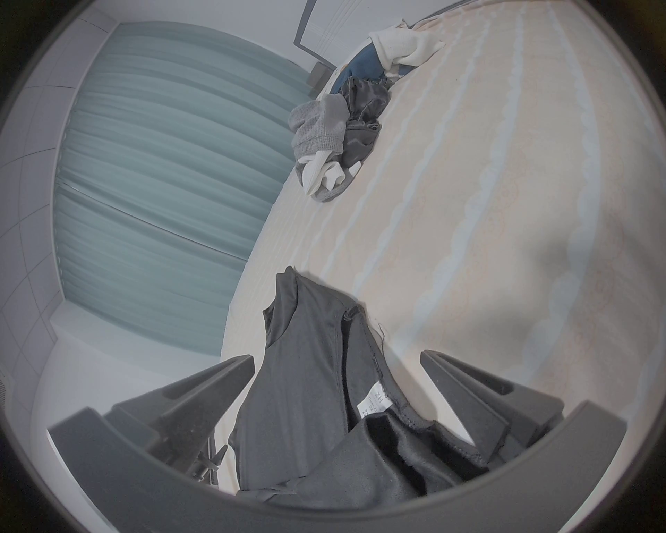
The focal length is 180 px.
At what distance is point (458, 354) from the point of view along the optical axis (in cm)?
9.3

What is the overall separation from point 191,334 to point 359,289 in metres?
2.527

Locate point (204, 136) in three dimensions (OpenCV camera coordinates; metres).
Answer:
(-0.995, -1.007, 1.018)

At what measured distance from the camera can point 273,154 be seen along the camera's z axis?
1.282 metres

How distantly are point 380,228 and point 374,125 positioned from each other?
240mm

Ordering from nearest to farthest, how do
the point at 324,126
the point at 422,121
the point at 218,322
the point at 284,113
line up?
the point at 422,121, the point at 324,126, the point at 284,113, the point at 218,322

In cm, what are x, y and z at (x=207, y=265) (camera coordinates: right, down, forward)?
(-119.8, -0.3, 151.5)

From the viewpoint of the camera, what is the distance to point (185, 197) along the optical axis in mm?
1183

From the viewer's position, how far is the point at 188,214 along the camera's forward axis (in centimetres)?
125.1

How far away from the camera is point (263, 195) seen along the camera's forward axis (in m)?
1.403

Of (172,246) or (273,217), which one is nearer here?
(273,217)

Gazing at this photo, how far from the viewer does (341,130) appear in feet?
0.826

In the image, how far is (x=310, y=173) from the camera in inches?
11.66

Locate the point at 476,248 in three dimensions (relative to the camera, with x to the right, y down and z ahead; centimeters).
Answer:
(9.9, -1.2, 10.3)

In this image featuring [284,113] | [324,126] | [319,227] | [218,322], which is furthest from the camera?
[218,322]

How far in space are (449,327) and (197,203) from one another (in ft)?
5.771

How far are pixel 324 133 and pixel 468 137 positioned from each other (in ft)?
0.673

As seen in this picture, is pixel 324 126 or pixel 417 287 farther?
pixel 324 126

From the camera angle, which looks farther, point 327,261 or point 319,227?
point 319,227

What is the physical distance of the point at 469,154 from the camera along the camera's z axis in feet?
0.400

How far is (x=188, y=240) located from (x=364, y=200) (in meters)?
1.748

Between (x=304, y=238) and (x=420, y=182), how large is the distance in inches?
10.34

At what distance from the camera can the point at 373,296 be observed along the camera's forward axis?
17.0cm
